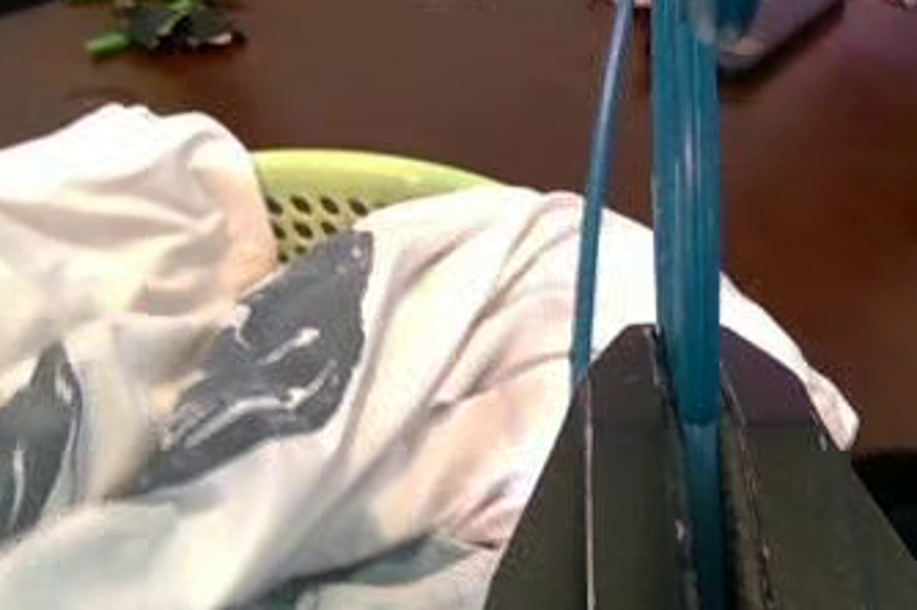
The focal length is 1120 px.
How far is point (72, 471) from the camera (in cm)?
31.6
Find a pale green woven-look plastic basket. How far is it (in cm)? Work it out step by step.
Pixel: (317, 188)
Opposite edges: (266, 208), (439, 165)
Span in the image = sqrt((439 - 266)^2 + (208 - 165)^2) = 178 px
Physical span: about 7.6 cm
Depth = focal length * physical span / span in the image = 1120 * 7.6 / 178 = 47.8 cm
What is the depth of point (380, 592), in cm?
29.9
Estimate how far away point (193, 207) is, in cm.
44.6
